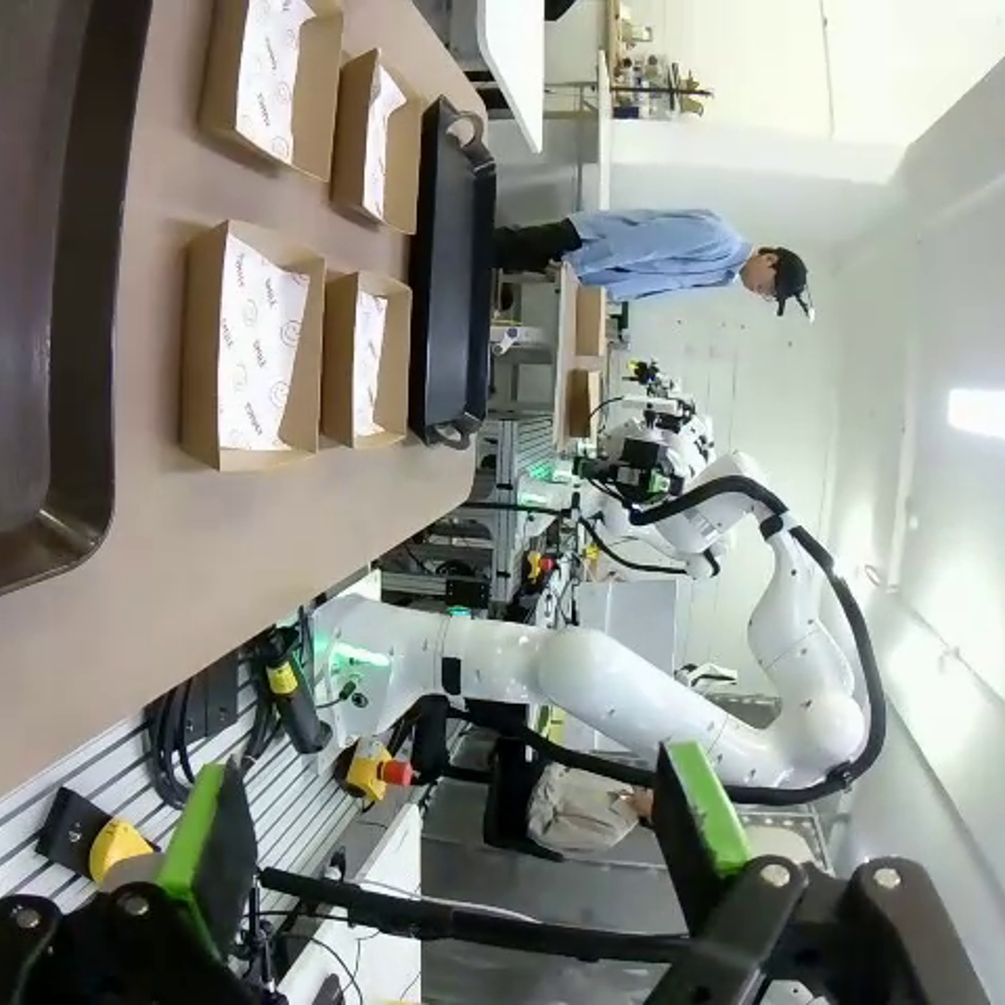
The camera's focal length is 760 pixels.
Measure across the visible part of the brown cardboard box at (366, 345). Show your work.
Physical size ≈ 15.4 cm
Opposite edges: (363, 447), (369, 273)
Apparent size = √((369 - 363)² + (447 - 273)²) = 174 px
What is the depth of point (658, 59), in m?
4.320
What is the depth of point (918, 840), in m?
2.992
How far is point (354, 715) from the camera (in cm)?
101.8
